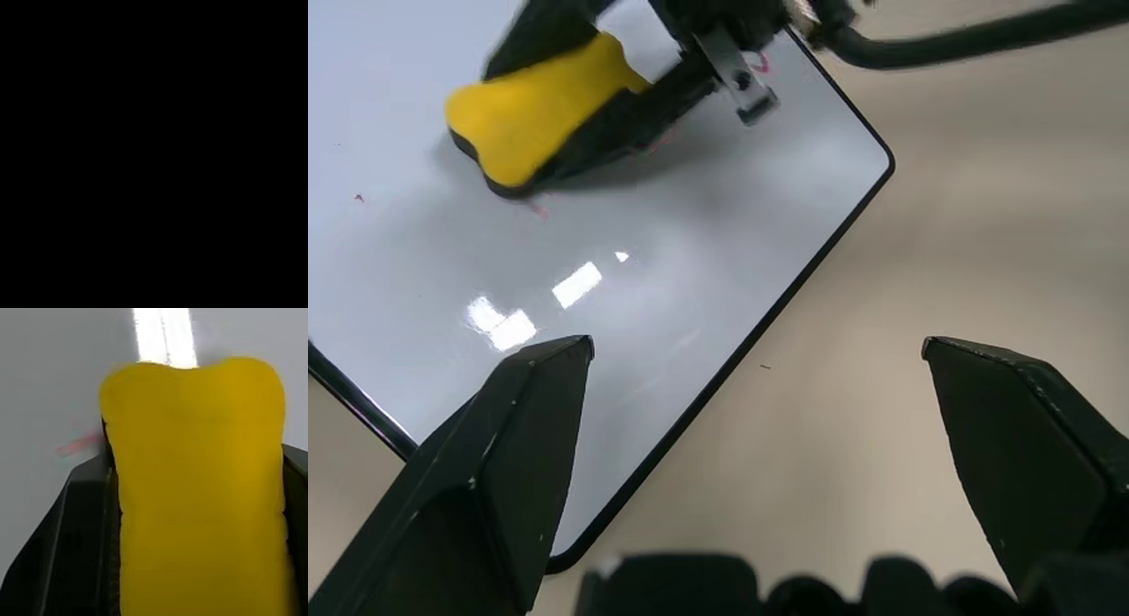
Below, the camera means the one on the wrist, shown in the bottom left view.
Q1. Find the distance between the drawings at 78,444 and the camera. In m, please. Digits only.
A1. 0.110

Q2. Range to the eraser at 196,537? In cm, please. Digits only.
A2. 8.0

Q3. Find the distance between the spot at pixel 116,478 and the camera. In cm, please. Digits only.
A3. 8.5

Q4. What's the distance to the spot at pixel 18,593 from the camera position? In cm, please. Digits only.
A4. 6.4

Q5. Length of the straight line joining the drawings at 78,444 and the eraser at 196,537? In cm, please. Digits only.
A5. 4.1

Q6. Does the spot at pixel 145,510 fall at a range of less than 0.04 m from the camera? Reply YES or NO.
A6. NO

